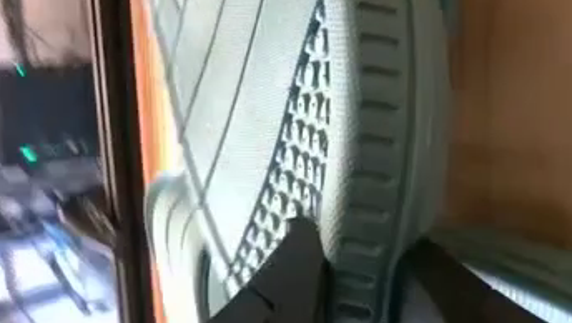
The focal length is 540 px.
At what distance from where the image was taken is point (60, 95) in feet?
9.22

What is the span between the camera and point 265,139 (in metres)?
0.14

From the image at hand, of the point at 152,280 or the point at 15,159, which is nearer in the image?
the point at 152,280

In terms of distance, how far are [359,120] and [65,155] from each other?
10.057 feet

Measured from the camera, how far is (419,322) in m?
0.08

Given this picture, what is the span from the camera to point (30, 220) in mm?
3162

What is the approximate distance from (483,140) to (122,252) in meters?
0.28

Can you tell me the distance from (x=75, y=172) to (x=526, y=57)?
3.23 meters

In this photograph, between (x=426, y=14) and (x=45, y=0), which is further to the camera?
(x=45, y=0)

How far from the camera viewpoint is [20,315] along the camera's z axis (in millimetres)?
3430

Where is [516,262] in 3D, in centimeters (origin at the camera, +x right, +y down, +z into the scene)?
(6.2, 2.7, 14.1)

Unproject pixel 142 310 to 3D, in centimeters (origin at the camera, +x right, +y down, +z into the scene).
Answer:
(-10.1, 10.5, 38.6)

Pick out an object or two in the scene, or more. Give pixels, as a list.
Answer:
- green slide [310, 84]

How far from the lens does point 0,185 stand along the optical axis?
118.94 inches

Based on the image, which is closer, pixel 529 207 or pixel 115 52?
pixel 529 207

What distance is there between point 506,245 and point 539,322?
0.297ft

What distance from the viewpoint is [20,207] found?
3.10 metres

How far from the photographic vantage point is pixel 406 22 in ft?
0.28
